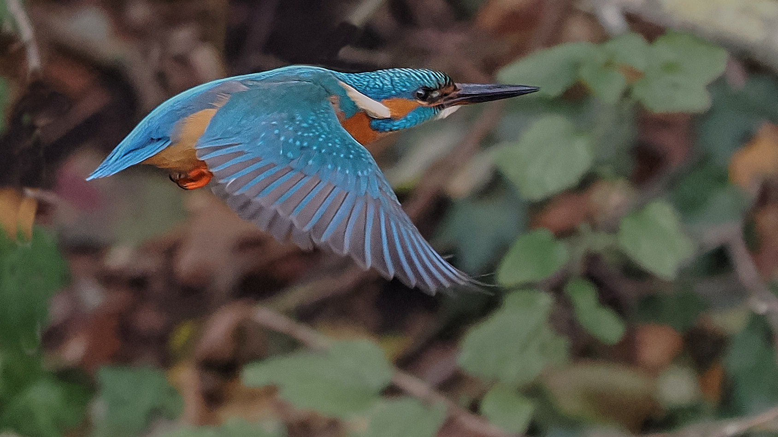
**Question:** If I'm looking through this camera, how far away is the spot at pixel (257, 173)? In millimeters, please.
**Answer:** 434 mm

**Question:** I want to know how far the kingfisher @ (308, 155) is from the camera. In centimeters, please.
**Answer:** 45.5 cm

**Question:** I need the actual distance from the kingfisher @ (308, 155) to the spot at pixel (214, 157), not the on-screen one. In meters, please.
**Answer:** 0.040 m

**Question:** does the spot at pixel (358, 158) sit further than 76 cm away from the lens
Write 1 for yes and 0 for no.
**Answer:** 0

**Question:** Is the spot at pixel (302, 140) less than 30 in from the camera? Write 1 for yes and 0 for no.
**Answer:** 1

